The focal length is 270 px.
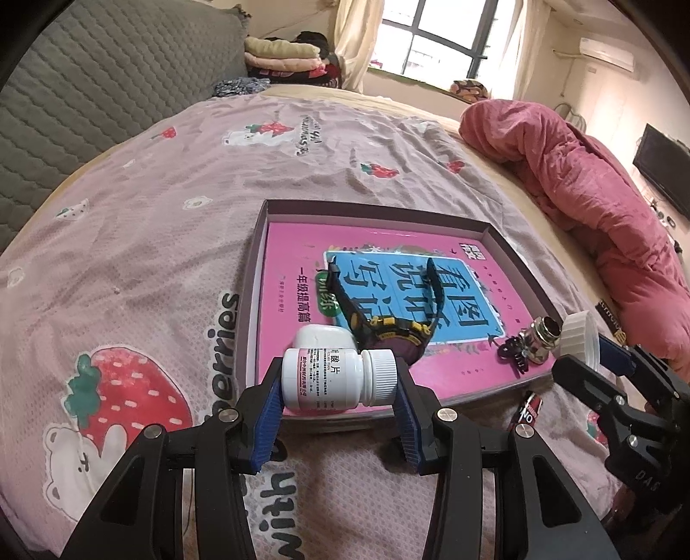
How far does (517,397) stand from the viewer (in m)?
0.188

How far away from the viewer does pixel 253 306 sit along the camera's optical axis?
19.3cm

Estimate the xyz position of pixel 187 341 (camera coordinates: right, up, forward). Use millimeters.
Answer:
(-114, -34, 174)

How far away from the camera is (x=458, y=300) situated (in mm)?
248

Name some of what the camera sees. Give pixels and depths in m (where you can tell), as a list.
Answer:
- black-and-yellow watch [388,328]: 0.162 m
- pink book [293,254]: 0.254 m
- pink quilt [582,185]
- shallow box [380,212]: 0.299 m
- brass fitting [544,336]: 0.195 m
- white pill bottle [339,379]: 0.099 m

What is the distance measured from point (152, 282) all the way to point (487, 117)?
1.083 m

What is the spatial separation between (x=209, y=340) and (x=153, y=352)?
4.7 cm

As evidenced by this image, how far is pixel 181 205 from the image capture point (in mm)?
274

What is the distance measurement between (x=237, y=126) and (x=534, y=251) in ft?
2.167

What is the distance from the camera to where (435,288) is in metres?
0.239

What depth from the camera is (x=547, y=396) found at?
192 mm

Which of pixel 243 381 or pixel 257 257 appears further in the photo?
pixel 257 257

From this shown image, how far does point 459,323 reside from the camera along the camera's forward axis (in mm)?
228

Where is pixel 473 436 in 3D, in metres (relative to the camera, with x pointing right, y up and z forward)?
(0.041, -0.043, 0.066)

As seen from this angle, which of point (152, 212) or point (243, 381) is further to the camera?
point (152, 212)

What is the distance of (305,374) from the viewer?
0.326 feet

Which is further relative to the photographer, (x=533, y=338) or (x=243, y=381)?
(x=533, y=338)

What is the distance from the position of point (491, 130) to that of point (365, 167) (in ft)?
2.200
